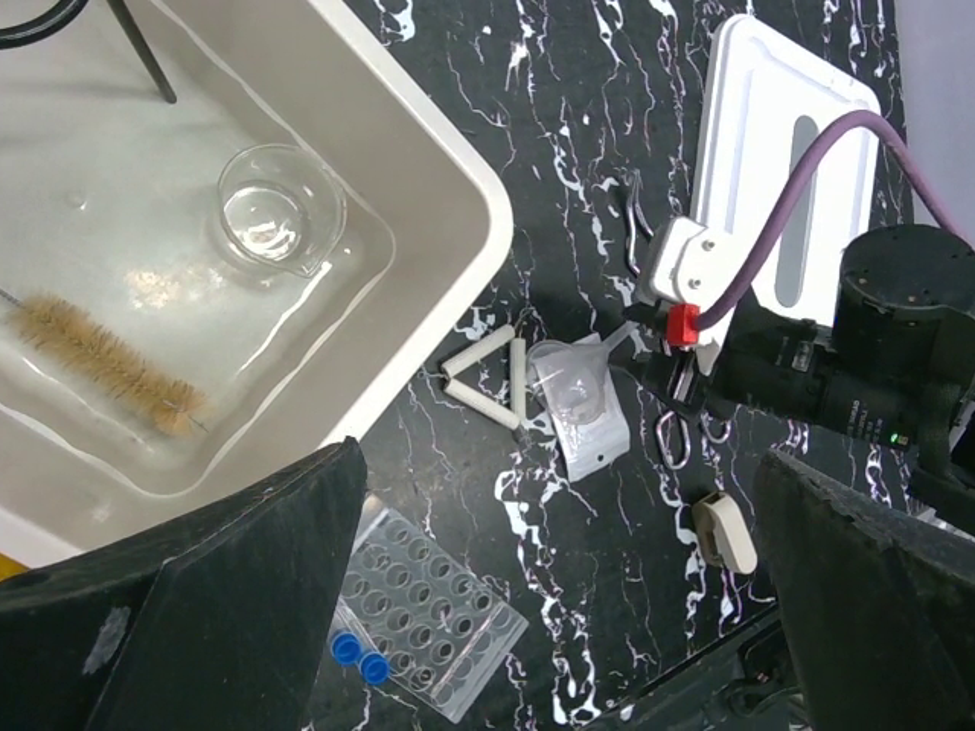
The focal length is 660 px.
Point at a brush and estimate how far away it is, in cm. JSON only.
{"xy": [104, 367], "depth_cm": 32.2}
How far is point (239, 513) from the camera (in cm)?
9.7
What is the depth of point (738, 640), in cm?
59.0
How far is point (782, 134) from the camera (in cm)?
56.3
